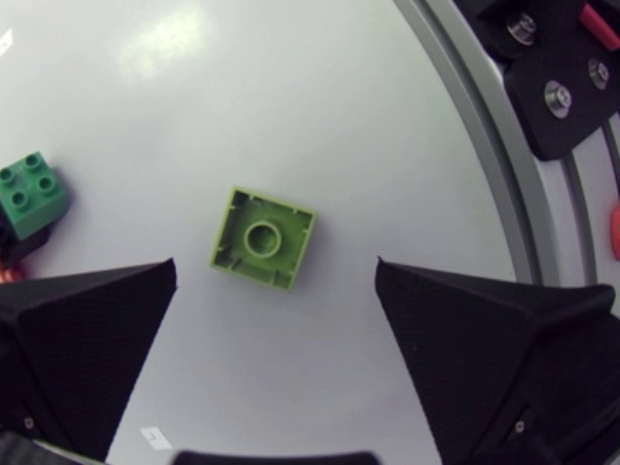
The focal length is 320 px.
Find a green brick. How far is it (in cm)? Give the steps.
Pixel: (267, 226)
Opposite edges: (250, 278), (275, 199)
Size in the image = √((275 - 250)² + (278 - 199)²) = 83 px
Real size ≈ 3.0 cm
Depth = focal length × real size / size in the image = 320 × 3.0 / 83 = 11.6 cm
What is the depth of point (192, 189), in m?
0.138
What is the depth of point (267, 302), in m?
0.135
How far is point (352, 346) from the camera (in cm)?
13.1
